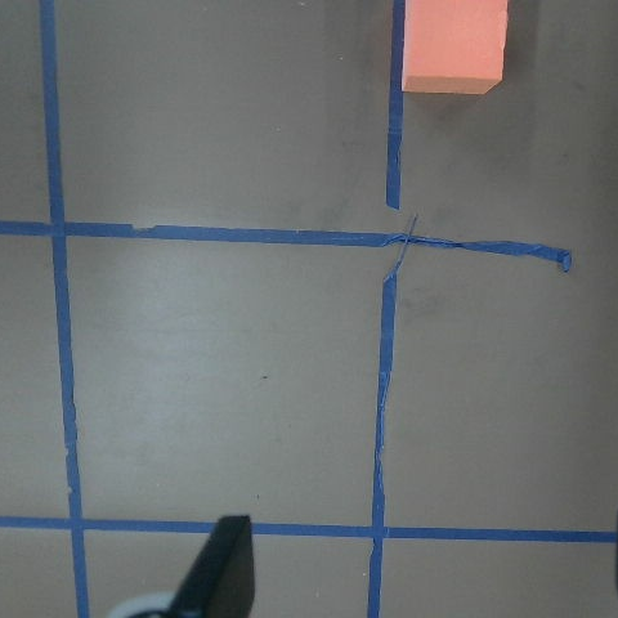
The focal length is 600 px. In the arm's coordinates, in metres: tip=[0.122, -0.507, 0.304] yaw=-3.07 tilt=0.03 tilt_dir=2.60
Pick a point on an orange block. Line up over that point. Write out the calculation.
Orange block: pixel (453, 37)
Where the gripper would land: (394, 338)
Offset right in the picture ≈ 0.039 m
Offset up in the picture ≈ 0.195 m
Picture right, in the arm's axes = (cos(yaw), sin(yaw)) = (cos(-3.07), sin(-3.07)) = (-0.997, -0.072)
Picture up, in the arm's axes = (-sin(yaw), cos(yaw)) = (0.072, -0.997)
Move = offset right × picture right + offset up × picture up = 0.039 × (-0.997, -0.072) + 0.195 × (0.072, -0.997) = (-0.025, -0.197) m
Goal = tip + move = (0.122, -0.507) + (-0.025, -0.197) = (0.097, -0.704) m
Distance to move = √((-0.025)² + (-0.197)²) = 0.199 m
Lined up before moving (within 0.02 m)? 0.199 ≥ 0.02, so no
